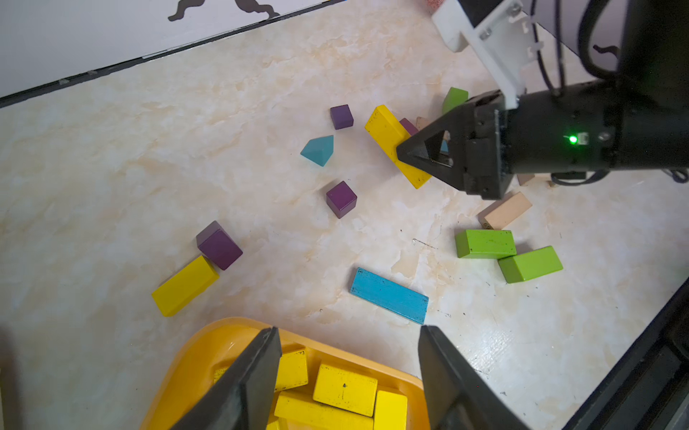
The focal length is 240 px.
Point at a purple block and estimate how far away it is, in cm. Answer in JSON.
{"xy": [216, 245], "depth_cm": 27.9}
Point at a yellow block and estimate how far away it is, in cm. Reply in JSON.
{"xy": [195, 278], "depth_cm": 27.0}
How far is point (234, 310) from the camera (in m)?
0.275
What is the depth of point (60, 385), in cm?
23.7
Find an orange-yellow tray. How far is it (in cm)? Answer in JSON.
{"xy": [214, 347], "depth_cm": 23.6}
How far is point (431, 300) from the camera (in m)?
0.296
